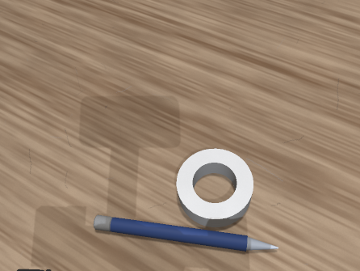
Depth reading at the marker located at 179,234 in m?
The marker located at 179,234 is at a depth of 0.272m.
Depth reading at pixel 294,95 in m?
Pixel 294,95 is at a depth of 0.337m.
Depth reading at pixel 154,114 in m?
Pixel 154,114 is at a depth of 0.338m.
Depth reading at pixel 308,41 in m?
Pixel 308,41 is at a depth of 0.365m.
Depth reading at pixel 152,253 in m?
Pixel 152,253 is at a depth of 0.277m.
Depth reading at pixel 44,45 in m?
Pixel 44,45 is at a depth of 0.391m.
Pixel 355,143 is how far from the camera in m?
The estimated depth of pixel 355,143 from the camera is 0.309m.
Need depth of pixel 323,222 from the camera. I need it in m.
The camera is separated from pixel 323,222 by 0.280m.
